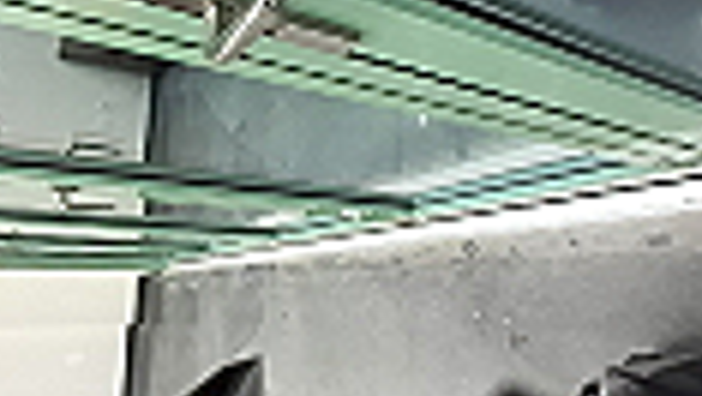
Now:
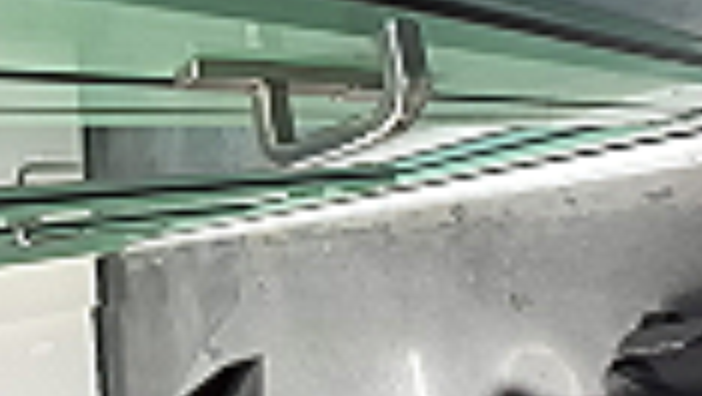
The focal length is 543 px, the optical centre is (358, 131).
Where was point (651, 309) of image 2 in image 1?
[638, 350]
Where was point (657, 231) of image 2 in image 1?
[652, 275]
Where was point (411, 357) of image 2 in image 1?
[411, 393]
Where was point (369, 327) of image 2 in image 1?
[375, 360]
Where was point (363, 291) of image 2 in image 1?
[374, 323]
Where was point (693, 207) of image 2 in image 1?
[688, 253]
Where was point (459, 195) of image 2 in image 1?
[474, 231]
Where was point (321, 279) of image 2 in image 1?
[337, 309]
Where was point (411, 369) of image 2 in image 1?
out of view
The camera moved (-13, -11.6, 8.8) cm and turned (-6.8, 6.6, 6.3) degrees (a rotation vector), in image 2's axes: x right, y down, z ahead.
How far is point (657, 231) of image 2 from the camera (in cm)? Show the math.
Same point in image 1: (652, 275)
Lens distortion: small
Without the rotation = (652, 275) rotated by (6.8, -6.6, -6.3) degrees = (580, 175)
Parallax in x = 580 - 657 = -77 px
Pixels from centre = 580 - 358 = 222 px
Depth = (focal length × move right - pixels from centre × move ahead) / parallax = (543 × (-13) - 222 × 8.8) / (-77) = (-7059 - 1953.6) / (-77) = -9012.6 / (-77) = 117.0 cm
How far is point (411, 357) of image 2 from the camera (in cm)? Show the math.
Same point in image 1: (411, 393)
Lens distortion: small
Without the rotation = (411, 393) rotated by (6.8, -6.6, -6.3) degrees = (371, 313)
Parallax in y = 313 - 357 = -44 px
Pixels from centre = 313 - 131 = 182 px
Depth = (focal length × move down - pixels from centre × move ahead) / parallax = (543 × (-11.6) - 182 × 8.8) / (-44) = (-6298.8 - 1601.6) / (-44) = -7900.4 / (-44) = 179.6 cm
